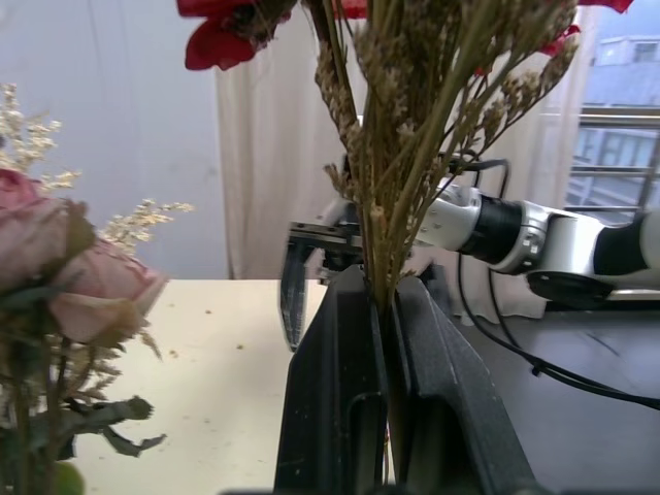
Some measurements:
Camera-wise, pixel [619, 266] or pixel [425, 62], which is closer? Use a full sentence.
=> Pixel [619, 266] and pixel [425, 62] differ in depth, and the closer of them is pixel [425, 62].
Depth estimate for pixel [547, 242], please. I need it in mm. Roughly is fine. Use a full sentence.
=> The photo places pixel [547, 242] at a depth of 350 millimetres.
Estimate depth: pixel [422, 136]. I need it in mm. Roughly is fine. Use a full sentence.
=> The distance from the camera to pixel [422, 136] comes out to 74 millimetres.
